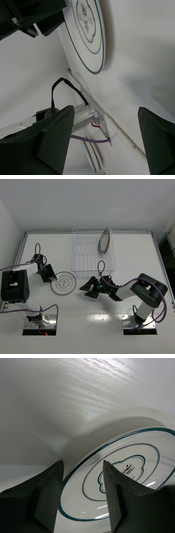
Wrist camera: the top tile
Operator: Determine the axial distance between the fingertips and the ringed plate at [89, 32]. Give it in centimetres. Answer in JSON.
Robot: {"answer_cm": 16.1}
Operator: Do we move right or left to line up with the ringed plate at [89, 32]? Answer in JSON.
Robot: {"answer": "left"}
